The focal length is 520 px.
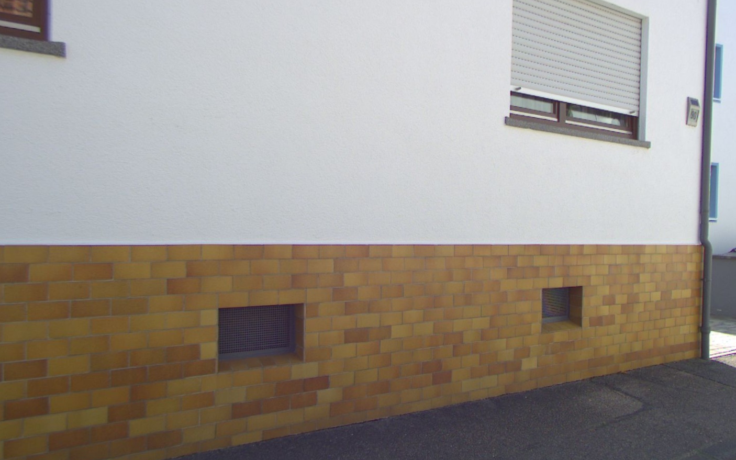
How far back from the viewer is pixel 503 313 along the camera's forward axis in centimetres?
444

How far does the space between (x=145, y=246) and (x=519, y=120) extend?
318 cm

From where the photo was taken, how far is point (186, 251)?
3.16m

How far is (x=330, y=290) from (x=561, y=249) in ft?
7.96

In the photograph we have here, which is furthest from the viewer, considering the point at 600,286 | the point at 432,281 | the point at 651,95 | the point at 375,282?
the point at 651,95

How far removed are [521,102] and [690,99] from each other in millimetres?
2129

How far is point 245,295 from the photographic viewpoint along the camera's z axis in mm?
3324

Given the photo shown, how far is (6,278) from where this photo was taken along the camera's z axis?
2711 mm

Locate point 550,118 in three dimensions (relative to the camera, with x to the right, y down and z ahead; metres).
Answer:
(1.73, -1.02, 4.85)

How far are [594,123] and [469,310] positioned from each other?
2414 mm

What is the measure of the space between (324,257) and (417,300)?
2.82ft

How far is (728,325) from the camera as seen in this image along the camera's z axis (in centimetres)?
797

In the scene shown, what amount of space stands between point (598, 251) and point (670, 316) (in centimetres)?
145

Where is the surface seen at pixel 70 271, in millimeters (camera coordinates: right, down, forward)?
(-1625, 216, 2851)

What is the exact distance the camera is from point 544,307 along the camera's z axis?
4.94 meters

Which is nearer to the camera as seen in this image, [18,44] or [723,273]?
[18,44]

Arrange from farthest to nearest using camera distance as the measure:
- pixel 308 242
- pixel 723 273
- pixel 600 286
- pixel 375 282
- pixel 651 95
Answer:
pixel 723 273 > pixel 651 95 > pixel 600 286 > pixel 375 282 > pixel 308 242

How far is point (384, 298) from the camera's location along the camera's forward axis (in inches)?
152

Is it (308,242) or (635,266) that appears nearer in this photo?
(308,242)

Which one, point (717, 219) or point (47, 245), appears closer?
point (47, 245)

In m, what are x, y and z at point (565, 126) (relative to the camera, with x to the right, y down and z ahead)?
(1.83, -0.92, 4.74)

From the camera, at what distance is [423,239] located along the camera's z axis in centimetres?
406

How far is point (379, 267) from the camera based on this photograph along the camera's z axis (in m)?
3.85
